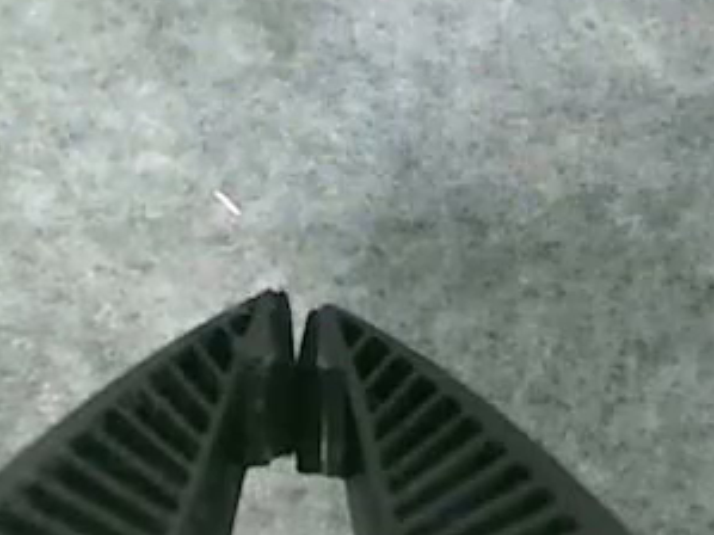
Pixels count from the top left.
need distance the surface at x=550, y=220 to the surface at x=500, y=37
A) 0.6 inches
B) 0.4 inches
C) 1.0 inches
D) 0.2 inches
C)
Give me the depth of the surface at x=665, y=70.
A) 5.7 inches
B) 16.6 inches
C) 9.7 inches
A)
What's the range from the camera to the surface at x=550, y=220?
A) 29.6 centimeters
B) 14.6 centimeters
B)
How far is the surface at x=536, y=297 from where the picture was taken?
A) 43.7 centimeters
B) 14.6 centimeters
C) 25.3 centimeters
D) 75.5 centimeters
B)
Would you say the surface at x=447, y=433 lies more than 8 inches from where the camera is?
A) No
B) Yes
A)
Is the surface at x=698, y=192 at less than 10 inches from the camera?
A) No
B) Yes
B)
